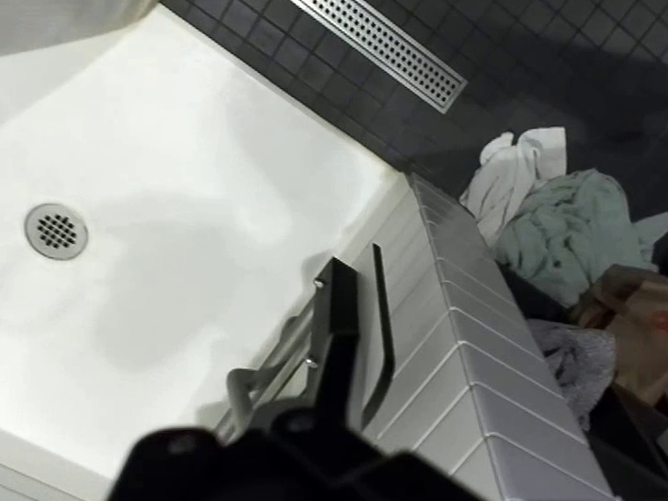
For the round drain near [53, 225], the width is 0.12 metres.
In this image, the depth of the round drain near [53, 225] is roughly 1.32 metres.
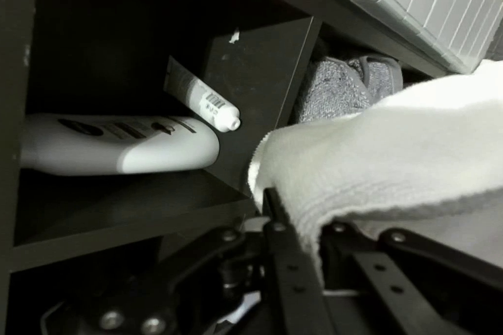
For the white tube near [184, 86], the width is 0.03 metres.
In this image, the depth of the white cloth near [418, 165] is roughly 0.14 metres.
